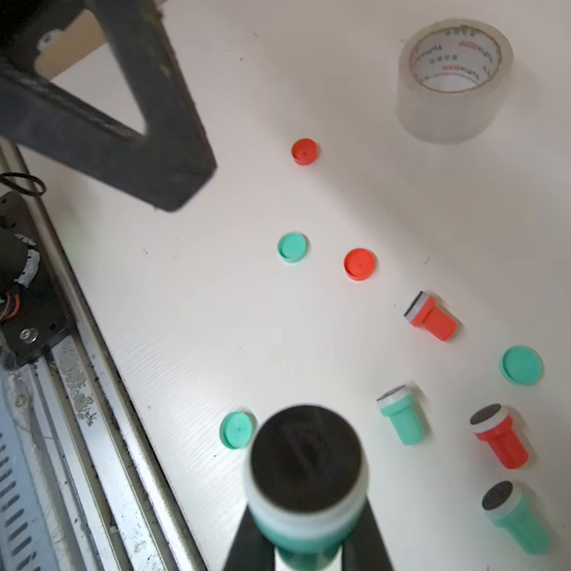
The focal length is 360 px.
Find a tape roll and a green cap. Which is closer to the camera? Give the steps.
Tape roll: pixel (455, 60), depth ≈ 35.1 cm
Green cap: pixel (522, 362), depth ≈ 26.5 cm
Comparison: 26.5 < 35.1
Answer: green cap
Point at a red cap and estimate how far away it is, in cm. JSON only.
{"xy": [304, 149], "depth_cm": 37.0}
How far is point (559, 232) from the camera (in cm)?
29.5
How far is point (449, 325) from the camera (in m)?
0.272
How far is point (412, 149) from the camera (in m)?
0.348
